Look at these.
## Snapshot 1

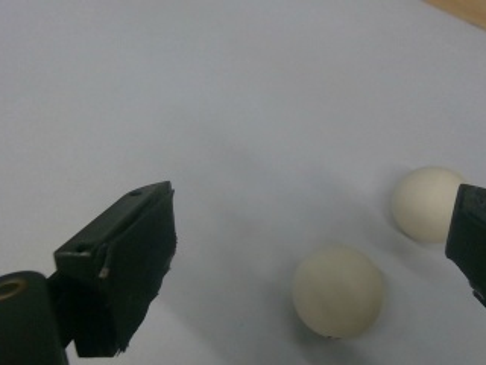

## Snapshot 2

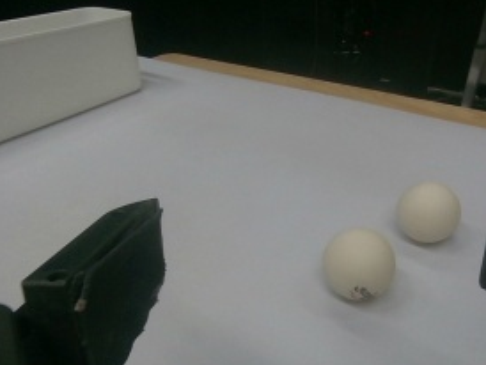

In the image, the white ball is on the right.
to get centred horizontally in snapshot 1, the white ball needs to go left.
